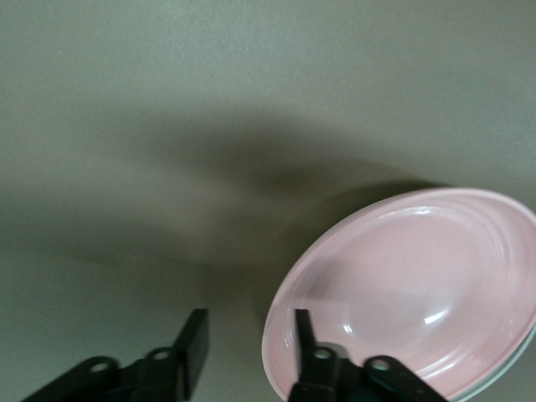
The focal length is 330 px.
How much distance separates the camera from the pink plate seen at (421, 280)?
That's 230 millimetres.
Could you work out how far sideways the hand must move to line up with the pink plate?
Approximately 118 millimetres right.
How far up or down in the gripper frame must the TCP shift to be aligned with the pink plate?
Nudge it 3 millimetres up.
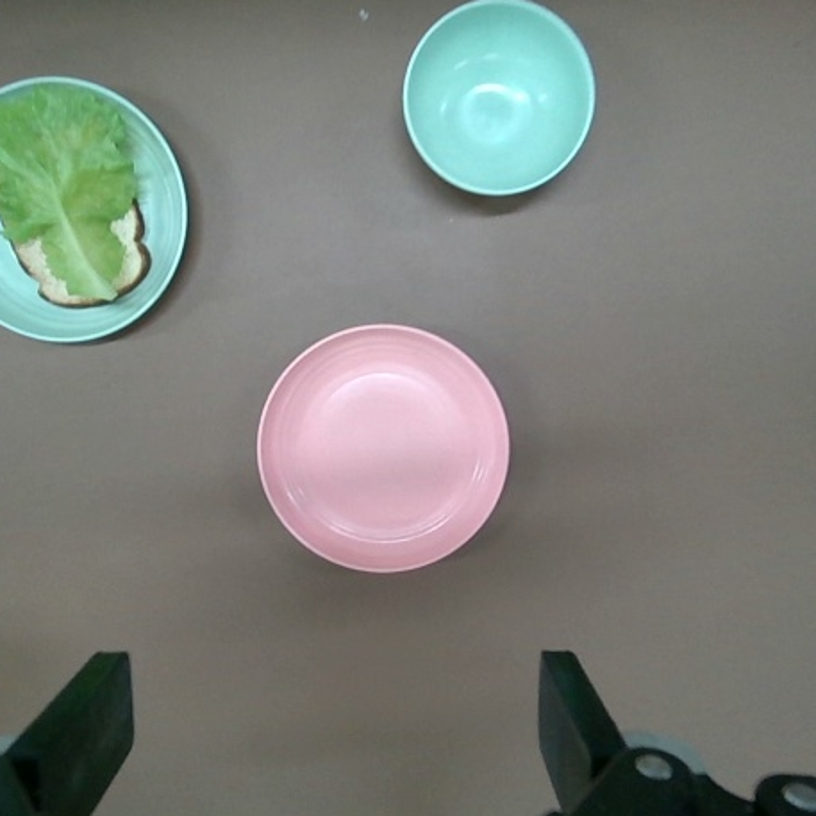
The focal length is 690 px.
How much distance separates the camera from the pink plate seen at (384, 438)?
That's 566 millimetres.
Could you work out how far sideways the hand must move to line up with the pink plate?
Approximately 13 millimetres right.
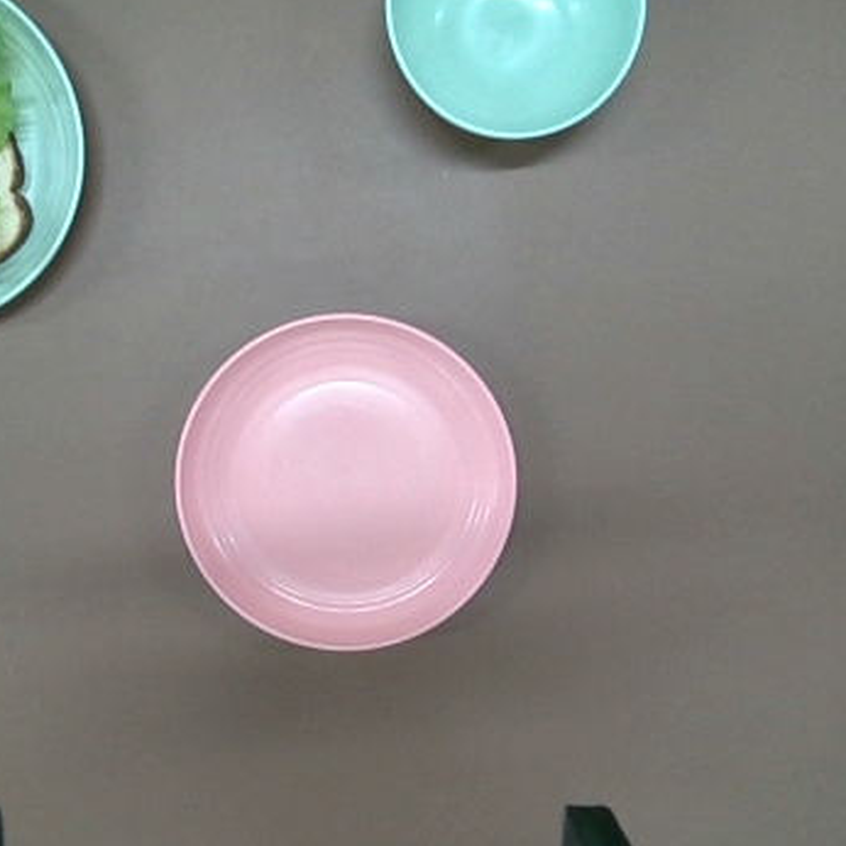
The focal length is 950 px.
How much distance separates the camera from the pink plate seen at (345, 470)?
That's 571 millimetres.
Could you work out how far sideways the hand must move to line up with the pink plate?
Approximately 10 millimetres right.
